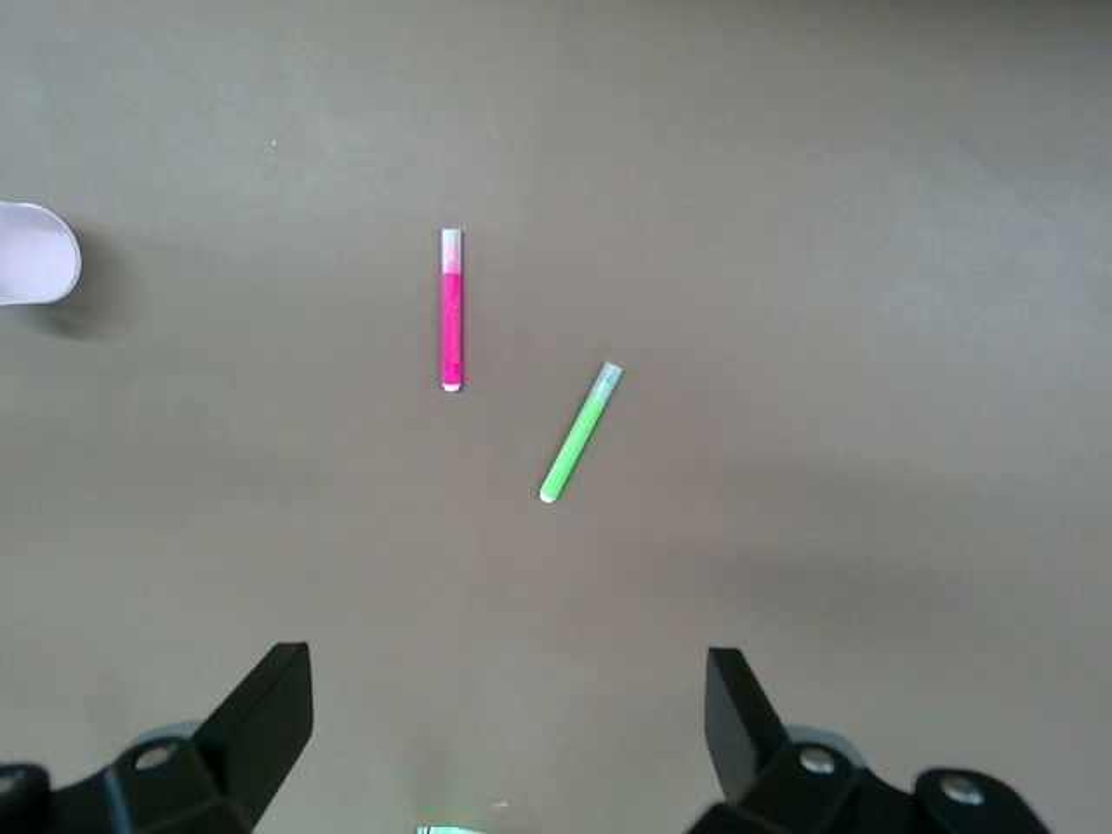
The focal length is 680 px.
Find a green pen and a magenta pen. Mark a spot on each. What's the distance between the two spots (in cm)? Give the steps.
Green pen: pixel (603, 386), depth ≈ 56.2 cm
Magenta pen: pixel (449, 235), depth ≈ 54.0 cm
Difference across the image ≈ 17.4 cm
Depth difference = 56.2 - 54.0 = 2.2 cm
Total distance = √(difference across the image² + depth difference²) = √(17.4² + 2.2²) = 17.5 cm
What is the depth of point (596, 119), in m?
0.526
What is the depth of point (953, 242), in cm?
53.6
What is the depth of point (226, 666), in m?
0.642
